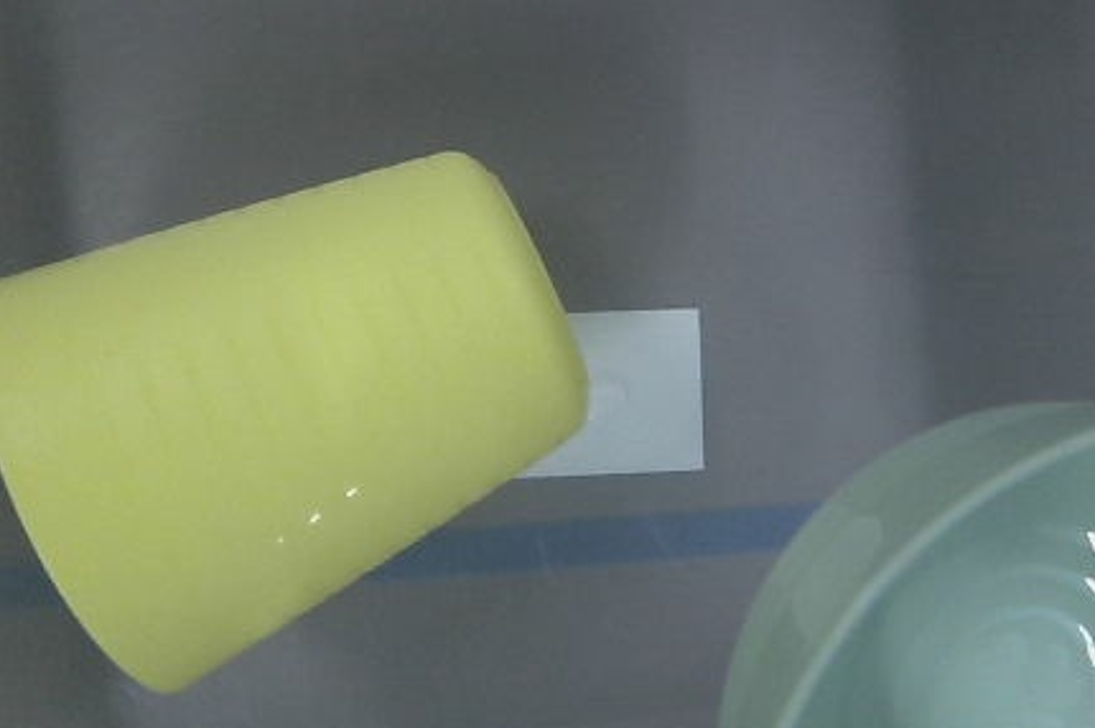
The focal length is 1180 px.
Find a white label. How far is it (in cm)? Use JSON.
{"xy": [645, 426], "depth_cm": 25.5}
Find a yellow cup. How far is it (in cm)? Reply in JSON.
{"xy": [245, 400], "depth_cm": 17.7}
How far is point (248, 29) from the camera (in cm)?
24.4
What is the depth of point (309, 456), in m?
0.180
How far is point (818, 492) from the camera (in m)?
0.259
